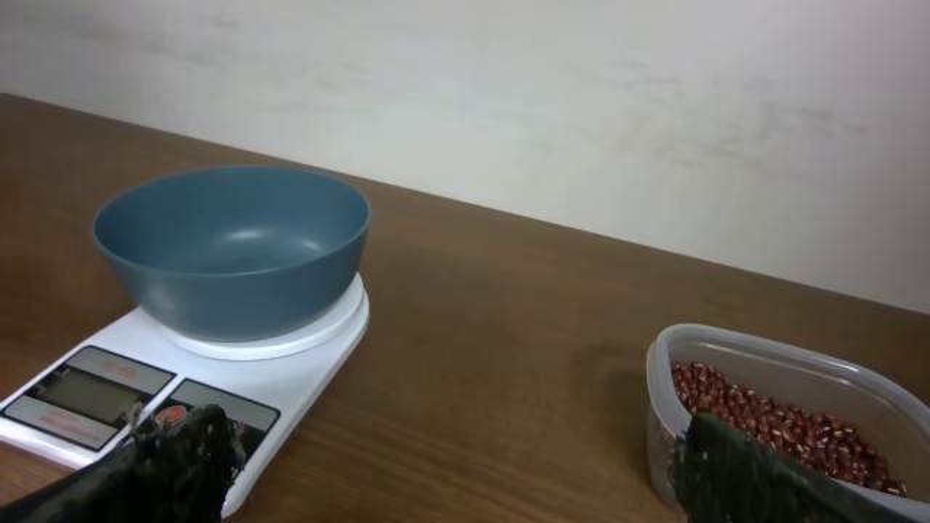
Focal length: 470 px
[INFO] fingertip distance (the bowl at (230, 241)) (cm): 34.5
[INFO] fingertip distance (the white scale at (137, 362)) (cm): 28.5
